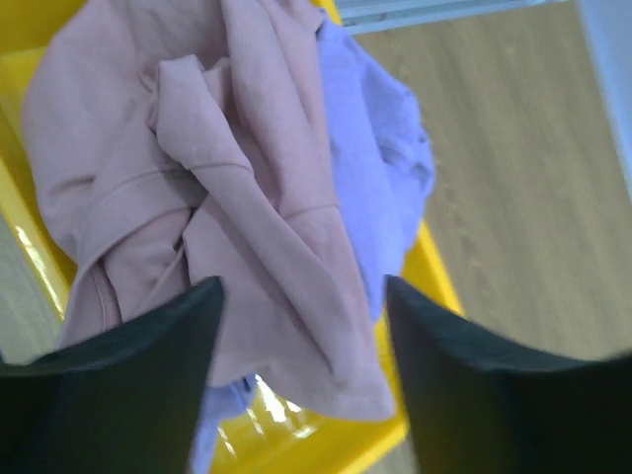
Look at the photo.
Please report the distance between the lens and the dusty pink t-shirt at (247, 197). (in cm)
The depth is 15.0cm.
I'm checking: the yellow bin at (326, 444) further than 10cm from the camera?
yes
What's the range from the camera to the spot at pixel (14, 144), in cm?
25.0cm.
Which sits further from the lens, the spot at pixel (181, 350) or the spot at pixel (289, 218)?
The farther one is the spot at pixel (289, 218).
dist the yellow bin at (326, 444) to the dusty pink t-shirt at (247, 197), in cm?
~22.4cm
